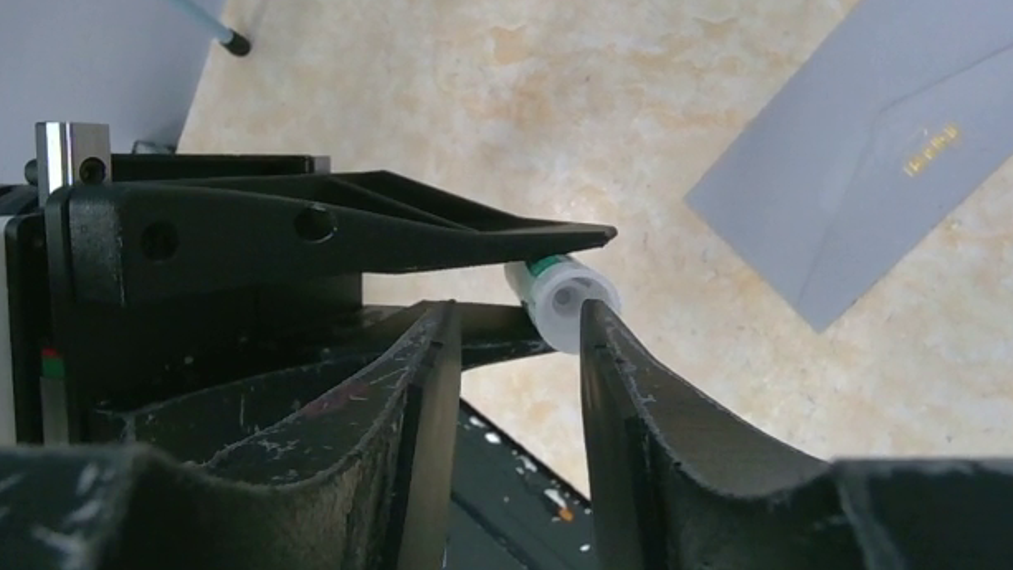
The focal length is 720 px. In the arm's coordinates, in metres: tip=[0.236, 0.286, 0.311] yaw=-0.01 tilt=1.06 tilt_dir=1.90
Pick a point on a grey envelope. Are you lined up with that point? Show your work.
Grey envelope: at (993, 20)
Going straight down, the gripper lands at: (553, 311)
Error right in the picture ≈ 0.105 m
Error up in the picture ≈ 0.140 m
Picture right, in the arm's axes = (cos(yaw), sin(yaw)) = (cos(-0.01), sin(-0.01)) = (1.000, -0.010)
Picture up, in the arm's axes = (-sin(yaw), cos(yaw)) = (0.010, 1.000)
Move = error right · picture right + error up · picture up = 0.105 · (1.000, -0.010) + 0.140 · (0.010, 1.000) = (0.106, 0.139) m
New position = tip + move = (0.236, 0.286) + (0.106, 0.139) = (0.342, 0.425) m
Length of the move = √(0.106² + 0.139²) = 0.175 m
Lined up (within 0.02 m)? 0.175 ≥ 0.02, so no
